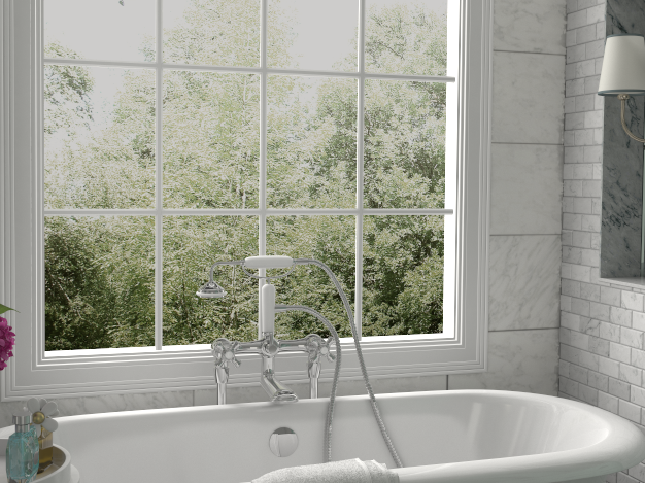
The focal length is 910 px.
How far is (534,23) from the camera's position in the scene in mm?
3621

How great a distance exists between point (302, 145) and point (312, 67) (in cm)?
75

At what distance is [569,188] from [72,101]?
5.49 m

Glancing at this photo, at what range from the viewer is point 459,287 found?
360 centimetres

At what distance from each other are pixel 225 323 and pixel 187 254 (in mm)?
743

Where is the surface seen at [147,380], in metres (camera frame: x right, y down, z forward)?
(-0.62, 0.49, 3.27)

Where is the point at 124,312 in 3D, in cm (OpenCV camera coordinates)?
(-179, 64, 827)

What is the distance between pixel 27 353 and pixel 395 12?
21.3 feet

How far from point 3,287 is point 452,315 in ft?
5.52

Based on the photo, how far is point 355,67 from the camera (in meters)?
8.75

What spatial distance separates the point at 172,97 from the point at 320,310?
2.45 m

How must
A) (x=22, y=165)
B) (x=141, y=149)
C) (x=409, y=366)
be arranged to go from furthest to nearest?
1. (x=141, y=149)
2. (x=409, y=366)
3. (x=22, y=165)

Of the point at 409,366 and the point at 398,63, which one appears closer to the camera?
the point at 409,366

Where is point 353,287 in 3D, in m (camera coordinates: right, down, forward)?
(0.31, 0.45, 8.90)

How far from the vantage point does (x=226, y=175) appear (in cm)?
845

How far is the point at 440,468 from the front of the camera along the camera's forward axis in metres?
2.46

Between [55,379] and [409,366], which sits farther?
[409,366]

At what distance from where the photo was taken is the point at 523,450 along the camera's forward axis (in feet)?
10.6

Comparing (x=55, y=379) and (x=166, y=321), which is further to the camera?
(x=166, y=321)

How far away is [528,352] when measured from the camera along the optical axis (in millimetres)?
3714

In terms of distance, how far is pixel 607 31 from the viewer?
3402 mm

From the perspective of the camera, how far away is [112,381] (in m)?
3.23

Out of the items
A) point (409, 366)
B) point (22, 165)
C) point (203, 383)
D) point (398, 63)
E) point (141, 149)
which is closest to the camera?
point (22, 165)
